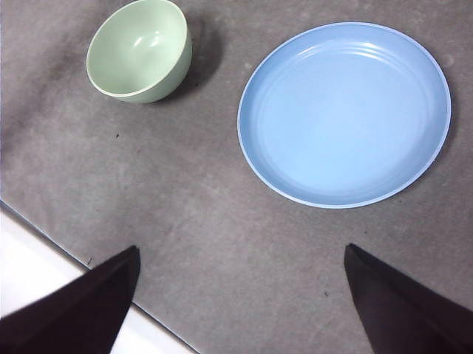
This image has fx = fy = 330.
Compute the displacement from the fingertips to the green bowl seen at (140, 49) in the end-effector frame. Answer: left by 13.8 centimetres / up by 6.8 centimetres / forward by 38.1 centimetres
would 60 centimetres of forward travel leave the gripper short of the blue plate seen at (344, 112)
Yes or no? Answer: no
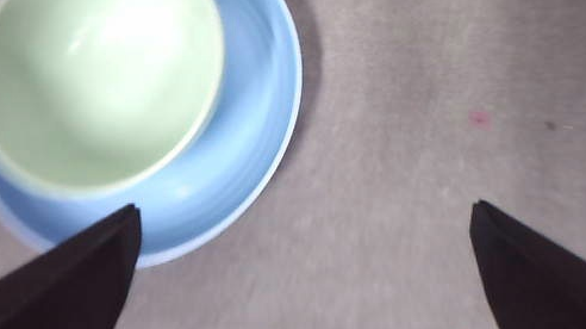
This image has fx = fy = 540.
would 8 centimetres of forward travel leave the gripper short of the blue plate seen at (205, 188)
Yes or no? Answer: yes
